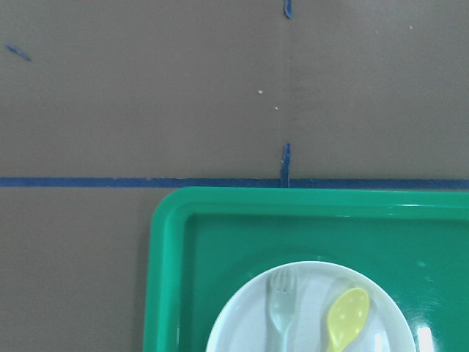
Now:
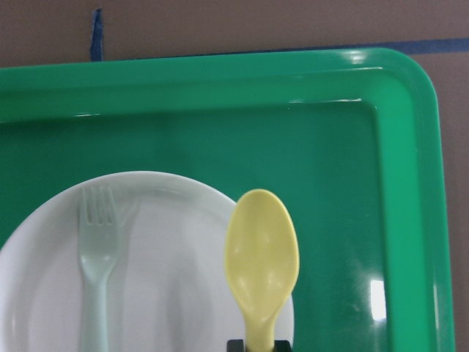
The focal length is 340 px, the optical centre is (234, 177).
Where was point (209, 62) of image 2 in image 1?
[374, 196]
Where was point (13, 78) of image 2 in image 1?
[248, 196]
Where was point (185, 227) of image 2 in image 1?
[339, 300]
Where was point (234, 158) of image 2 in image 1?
[374, 253]
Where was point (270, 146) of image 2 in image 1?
[400, 247]
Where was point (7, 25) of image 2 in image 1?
[228, 148]
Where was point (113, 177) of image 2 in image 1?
[300, 263]
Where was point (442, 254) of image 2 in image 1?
out of view
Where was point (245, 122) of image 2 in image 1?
[383, 229]
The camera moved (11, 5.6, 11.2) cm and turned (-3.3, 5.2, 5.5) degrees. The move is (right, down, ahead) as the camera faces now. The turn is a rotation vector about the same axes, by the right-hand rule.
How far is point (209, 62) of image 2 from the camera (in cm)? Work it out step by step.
Same point in image 1: (374, 196)
Lens distortion: small
Corrected for the turn = (374, 196) rotated by (3.3, -5.2, -5.5) degrees = (339, 165)
Parallax in x = 339 - 209 = 130 px
Pixels from centre = 339 - 234 = 105 px
Depth = (focal length * move right - pixels from centre * move ahead) / parallax = (340 * 11 - 105 * 11.2) / 130 = (3740 - 1176) / 130 = 2564 / 130 = 19.7 cm
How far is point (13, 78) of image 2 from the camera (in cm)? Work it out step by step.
Same point in image 1: (248, 196)
Lens distortion: small
Corrected for the turn = (248, 196) rotated by (3.3, -5.2, -5.5) degrees = (218, 176)
Parallax in x = 218 - 13 = 205 px
Pixels from centre = 218 - 234 = -16 px
Depth = (focal length * move right - pixels from centre * move ahead) / parallax = (340 * 11 - (-16) * 11.2) / 205 = (3740 - (-179.2)) / 205 = 3919.2 / 205 = 19.1 cm
